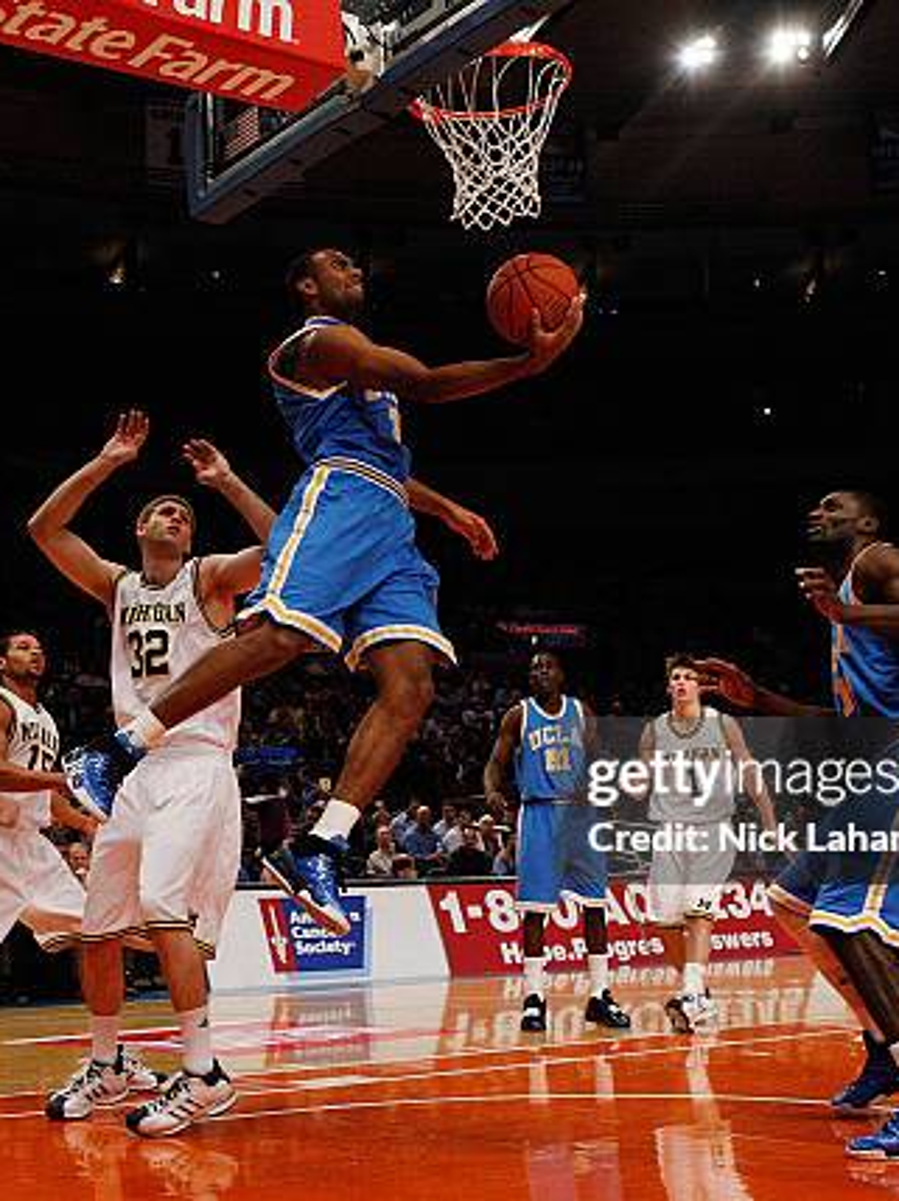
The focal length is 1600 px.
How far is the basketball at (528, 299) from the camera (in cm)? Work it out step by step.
Edges: (485, 293), (582, 293)
True span ≈ 29.5 cm
Apparent span = 582 − 485 = 97 px
Distance from the camera = focal length × true span ÷ apparent span = 1600 × 29.5 ÷ 97 = 486.6 cm
